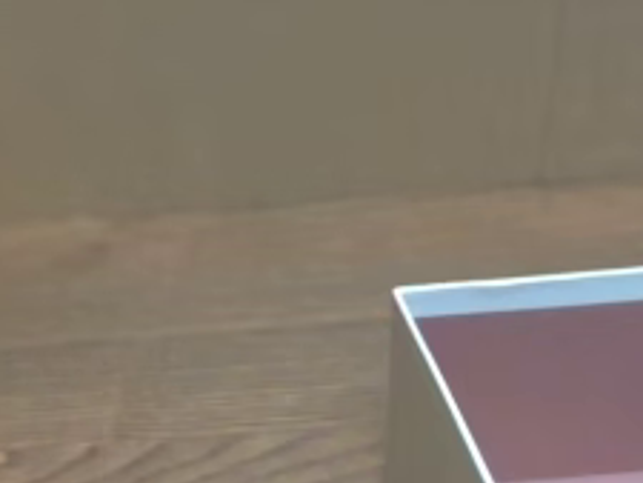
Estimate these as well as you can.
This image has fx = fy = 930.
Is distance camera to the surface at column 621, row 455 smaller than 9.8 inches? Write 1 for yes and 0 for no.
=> 0
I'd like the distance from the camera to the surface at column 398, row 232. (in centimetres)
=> 57.5
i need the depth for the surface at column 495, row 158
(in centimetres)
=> 62.7
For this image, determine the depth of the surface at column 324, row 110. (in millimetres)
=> 594
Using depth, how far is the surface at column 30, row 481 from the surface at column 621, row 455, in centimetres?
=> 23.4
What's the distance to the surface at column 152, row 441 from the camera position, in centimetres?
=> 38.9
